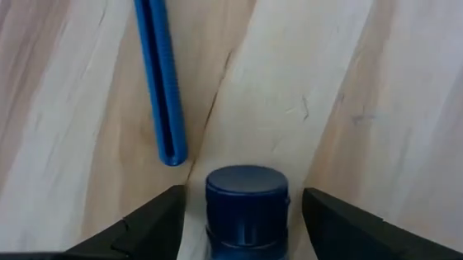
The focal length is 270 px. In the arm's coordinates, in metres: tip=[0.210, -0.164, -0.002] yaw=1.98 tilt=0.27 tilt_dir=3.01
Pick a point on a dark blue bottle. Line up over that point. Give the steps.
Dark blue bottle: pixel (248, 223)
Going straight down, the gripper lands at: (244, 197)
Offset right in the picture ≈ -0.005 m
Offset up in the picture ≈ -0.001 m
Picture right, in the arm's axes = (cos(yaw), sin(yaw)) = (cos(1.98), sin(1.98)) = (-0.398, 0.917)
Picture up, in the arm's axes = (-sin(yaw), cos(yaw)) = (-0.917, -0.398)
Move = offset right × picture right + offset up × picture up = -0.005 × (-0.398, 0.917) + (-0.001) × (-0.917, -0.398) = (0.003, -0.004) m
Goal = tip + move = (0.210, -0.164) + (0.003, -0.004) = (0.213, -0.168) m
Distance to move = √(0.003² + (-0.004)²) = 0.005 m
Lined up before moving (within 0.02 m)? 0.005 < 0.02, so yes
